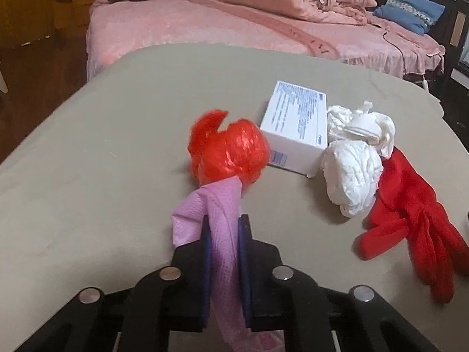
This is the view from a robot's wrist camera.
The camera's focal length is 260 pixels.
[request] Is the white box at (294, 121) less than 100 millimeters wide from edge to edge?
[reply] yes
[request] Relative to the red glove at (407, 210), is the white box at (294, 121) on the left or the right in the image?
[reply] left
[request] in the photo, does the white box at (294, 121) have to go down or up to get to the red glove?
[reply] down
